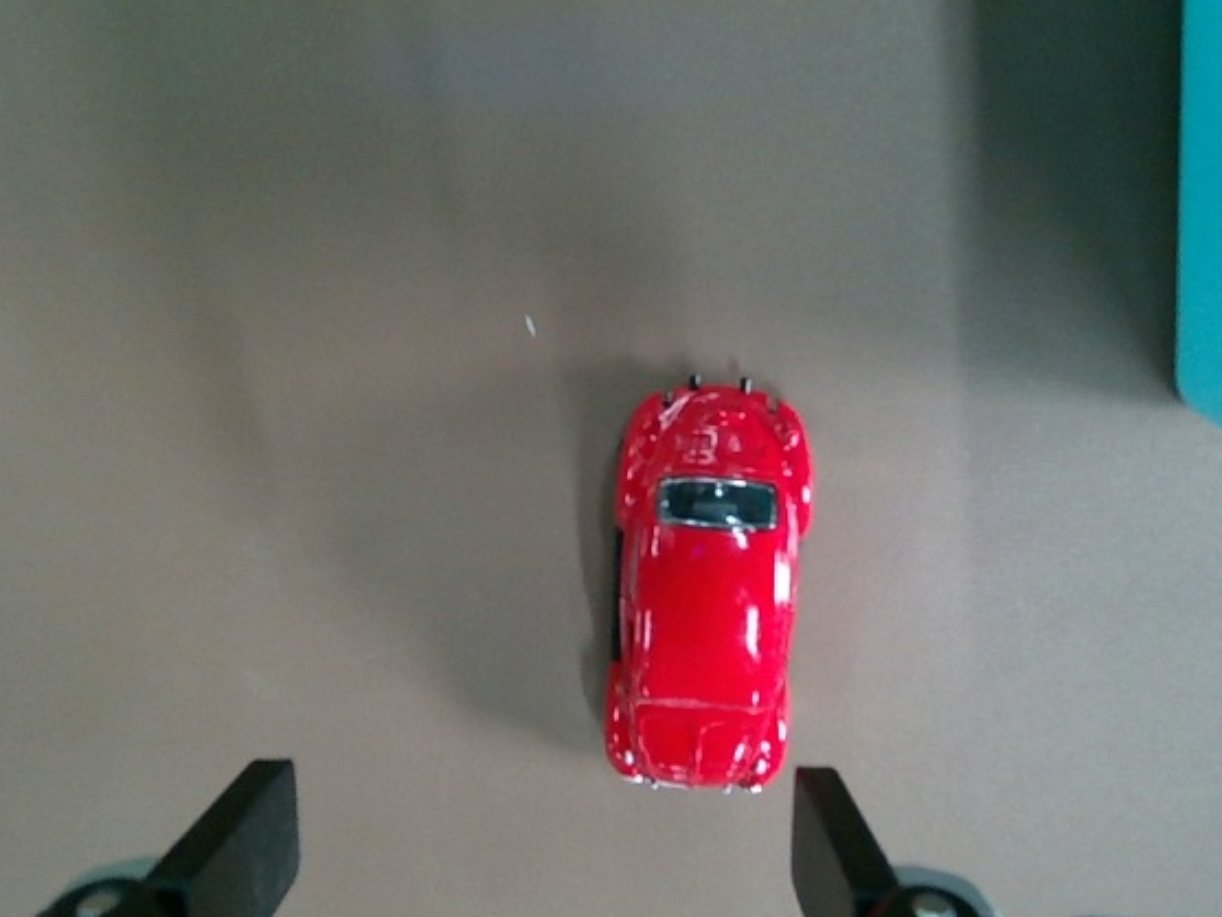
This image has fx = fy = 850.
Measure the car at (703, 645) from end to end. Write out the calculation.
Actual size ≈ 10.1 cm
Edges: (695, 786), (719, 386)
Size in the image = √((719 - 695)² + (786 - 386)²) = 401 px
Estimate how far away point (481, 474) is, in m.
0.22
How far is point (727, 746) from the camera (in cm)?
20.6
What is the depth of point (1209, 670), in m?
0.22
